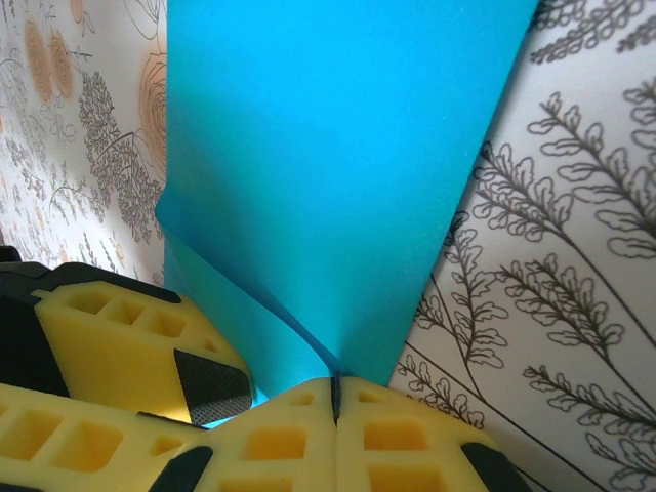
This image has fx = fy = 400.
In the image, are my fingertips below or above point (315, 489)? Above.
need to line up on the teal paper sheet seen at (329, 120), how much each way 0.1 cm to the left, then 6.1 cm up.
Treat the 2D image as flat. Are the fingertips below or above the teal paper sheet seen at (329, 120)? Below.
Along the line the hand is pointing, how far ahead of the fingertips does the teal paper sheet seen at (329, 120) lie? About 1.1 cm.
